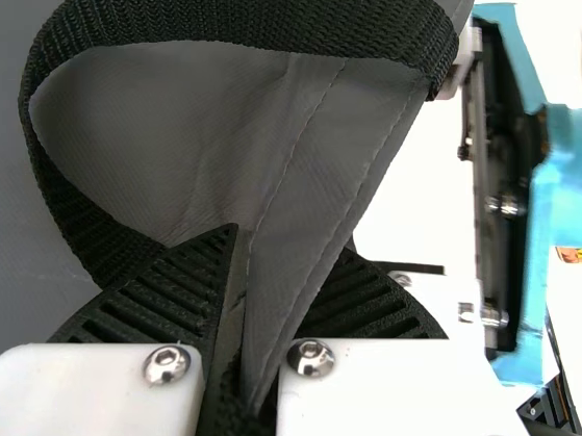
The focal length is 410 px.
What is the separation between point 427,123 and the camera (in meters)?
0.454

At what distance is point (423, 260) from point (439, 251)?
0.028 meters

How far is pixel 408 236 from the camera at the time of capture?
0.425 m

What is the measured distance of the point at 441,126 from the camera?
0.465m

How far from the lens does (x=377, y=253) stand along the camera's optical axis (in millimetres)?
403

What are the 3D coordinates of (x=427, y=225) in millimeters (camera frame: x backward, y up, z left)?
(-441, -8, -148)

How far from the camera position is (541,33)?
2.001ft

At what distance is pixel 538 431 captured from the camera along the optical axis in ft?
1.584

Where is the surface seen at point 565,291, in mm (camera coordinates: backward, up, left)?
(-570, -104, -386)

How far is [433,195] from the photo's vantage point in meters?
0.450

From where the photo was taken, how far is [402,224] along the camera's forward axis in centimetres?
42.3

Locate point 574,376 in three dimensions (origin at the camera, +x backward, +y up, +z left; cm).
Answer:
(-56.5, -21.8, -39.2)

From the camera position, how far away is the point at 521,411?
0.506 metres
